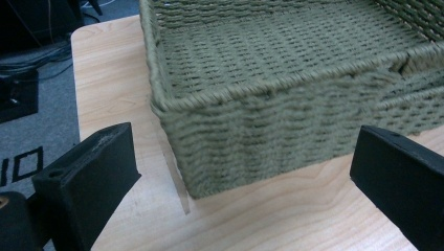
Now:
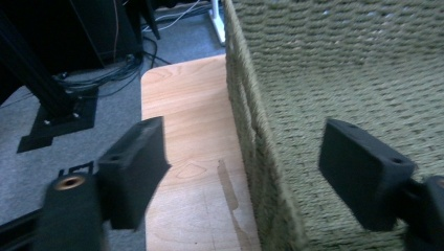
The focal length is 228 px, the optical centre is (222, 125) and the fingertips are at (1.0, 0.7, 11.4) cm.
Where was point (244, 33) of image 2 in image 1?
out of view
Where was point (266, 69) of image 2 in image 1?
[188, 20]
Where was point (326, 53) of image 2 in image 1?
[238, 3]
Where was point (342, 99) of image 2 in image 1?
[253, 41]
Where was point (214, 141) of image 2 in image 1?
[142, 82]
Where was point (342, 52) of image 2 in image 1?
[253, 2]
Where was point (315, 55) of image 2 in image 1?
[230, 5]
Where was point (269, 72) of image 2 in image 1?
[192, 22]
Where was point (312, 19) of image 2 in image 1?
out of view
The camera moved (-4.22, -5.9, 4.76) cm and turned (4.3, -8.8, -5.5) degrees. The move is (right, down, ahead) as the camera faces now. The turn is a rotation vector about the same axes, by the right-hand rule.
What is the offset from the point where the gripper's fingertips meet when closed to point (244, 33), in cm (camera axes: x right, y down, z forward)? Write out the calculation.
In image 1: out of view, so can't triangulate
Depth by eye ≈ 27.5 cm
Right of the camera = (x − centre x) × depth / focal length = (244 − 222) × 27.5 / 228 = 2.7 cm
Down from the camera = (y − centre y) × depth / focal length = (33 − 125) × 27.5 / 228 = -11.1 cm
Offset = (right, down, depth) − fingertips = (2.7, -11.1, 27.5) − (1.0, 0.7, 11.4) = (1.7, -11.8, 16.1) cm
Between the fingers? no
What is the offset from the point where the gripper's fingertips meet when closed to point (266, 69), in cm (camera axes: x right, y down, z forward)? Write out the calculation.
In image 1: (188, 20)
Lens distortion: small
With the camera's turn undone = (188, 20) rotated by (-4.3, 8.8, 5.5) degrees = (233, 40)
Disparity in x = 233 − 266 = -33 px
Pixels from centre = 233 − 222 = 11 px
Depth = (focal length × move right − pixels from centre × move ahead) / disparity = (228 × (-4.22) − 11 × 4.76) / (-33) = (-962.16 − 52.36) / (-33) = -1014.52 / (-33) = 30.7 cm
Right of the camera = (x − centre x) × depth / focal length = (266 − 222) × 30.7 / 228 = 5.9 cm
Down from the camera = (y − centre y) × depth / focal length = (69 − 125) × 30.7 / 228 = -7.5 cm
Offset = (right, down, depth) − fingertips = (5.9, -7.5, 30.7) − (1.0, 0.7, 11.4) = (4.9, -8.2, 19.3) cm
Between the fingers? no
